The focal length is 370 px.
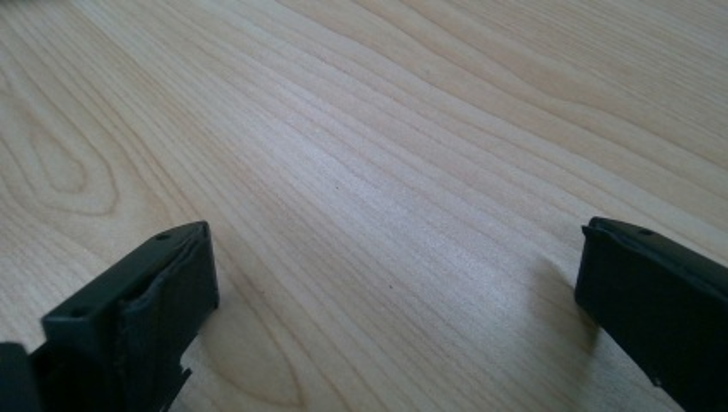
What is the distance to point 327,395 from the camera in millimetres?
84

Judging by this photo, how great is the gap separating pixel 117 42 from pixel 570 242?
16.7 centimetres

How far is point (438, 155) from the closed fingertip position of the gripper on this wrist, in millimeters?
28

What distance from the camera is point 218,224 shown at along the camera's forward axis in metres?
0.103

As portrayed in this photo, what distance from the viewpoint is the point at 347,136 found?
0.383ft

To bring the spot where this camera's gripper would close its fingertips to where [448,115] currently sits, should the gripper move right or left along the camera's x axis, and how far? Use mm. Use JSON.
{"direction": "right", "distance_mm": 19}

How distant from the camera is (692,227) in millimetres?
103

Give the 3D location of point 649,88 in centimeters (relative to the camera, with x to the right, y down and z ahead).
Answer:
(9.8, -4.1, 12.6)

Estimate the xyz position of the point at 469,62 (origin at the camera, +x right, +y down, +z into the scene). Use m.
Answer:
(0.038, -0.051, 0.131)

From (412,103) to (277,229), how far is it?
2.36 inches

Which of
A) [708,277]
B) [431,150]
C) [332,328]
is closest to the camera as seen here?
[708,277]

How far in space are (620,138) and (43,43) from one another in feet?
0.665

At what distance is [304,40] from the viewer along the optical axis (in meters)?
0.136

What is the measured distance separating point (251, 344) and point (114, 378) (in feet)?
0.125

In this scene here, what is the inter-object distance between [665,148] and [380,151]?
0.292 feet

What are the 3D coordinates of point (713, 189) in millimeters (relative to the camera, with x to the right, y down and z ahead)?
(103, -5, 109)

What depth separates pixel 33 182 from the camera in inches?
4.30

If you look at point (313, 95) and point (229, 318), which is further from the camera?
point (313, 95)

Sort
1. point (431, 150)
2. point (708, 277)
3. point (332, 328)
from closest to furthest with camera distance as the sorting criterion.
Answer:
1. point (708, 277)
2. point (332, 328)
3. point (431, 150)

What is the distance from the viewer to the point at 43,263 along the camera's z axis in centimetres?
9.8

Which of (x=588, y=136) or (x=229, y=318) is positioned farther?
(x=588, y=136)

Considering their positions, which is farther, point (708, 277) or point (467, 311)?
point (467, 311)

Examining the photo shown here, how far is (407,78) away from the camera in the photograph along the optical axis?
128 mm

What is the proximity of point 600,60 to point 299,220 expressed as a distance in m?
0.120

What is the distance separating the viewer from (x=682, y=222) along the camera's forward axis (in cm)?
10.4

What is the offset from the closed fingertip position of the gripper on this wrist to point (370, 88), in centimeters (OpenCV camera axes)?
(-0.6, -4.8, 1.3)

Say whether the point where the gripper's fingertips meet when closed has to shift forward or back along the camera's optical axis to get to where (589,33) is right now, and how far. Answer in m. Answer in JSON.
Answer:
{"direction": "forward", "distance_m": 0.026}
